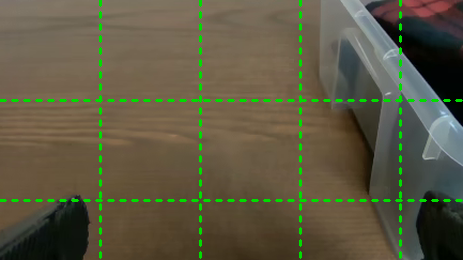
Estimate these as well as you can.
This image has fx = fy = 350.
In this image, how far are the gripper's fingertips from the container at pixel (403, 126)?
6 inches
